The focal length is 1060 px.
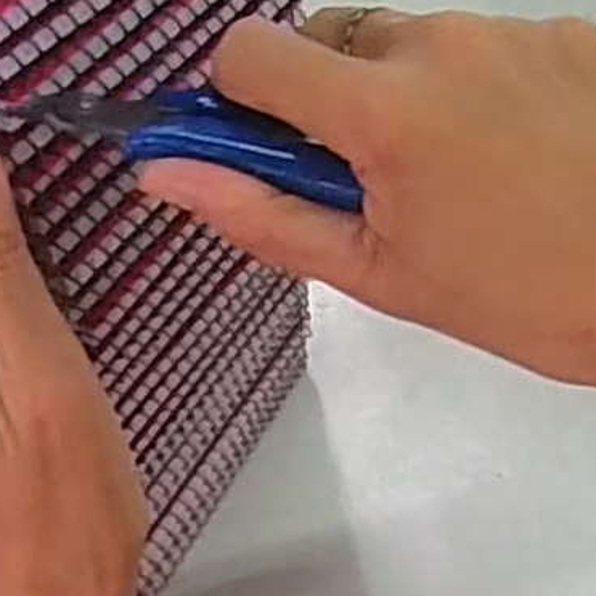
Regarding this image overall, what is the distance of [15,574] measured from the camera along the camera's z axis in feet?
0.82

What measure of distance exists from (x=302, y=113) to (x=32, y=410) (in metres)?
0.09

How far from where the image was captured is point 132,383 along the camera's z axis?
35.0 cm

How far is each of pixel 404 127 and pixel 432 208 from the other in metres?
0.02

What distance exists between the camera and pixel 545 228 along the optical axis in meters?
0.22

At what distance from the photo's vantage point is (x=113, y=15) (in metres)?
0.27

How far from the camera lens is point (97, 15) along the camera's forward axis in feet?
0.89

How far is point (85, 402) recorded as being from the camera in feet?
0.80

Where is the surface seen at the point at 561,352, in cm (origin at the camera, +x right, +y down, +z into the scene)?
(5.8, 1.2, 23.6)

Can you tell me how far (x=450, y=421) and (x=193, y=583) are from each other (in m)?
0.13

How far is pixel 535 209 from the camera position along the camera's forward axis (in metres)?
0.22

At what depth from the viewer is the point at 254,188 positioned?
0.24 m

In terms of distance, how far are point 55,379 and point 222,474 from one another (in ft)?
0.67

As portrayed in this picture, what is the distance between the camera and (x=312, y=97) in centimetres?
23.0

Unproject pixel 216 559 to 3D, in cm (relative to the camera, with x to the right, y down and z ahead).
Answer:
(-3.3, 10.5, 43.1)

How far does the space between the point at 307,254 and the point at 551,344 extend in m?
0.06

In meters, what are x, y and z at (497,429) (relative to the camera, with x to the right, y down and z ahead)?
(0.085, 0.056, 0.457)
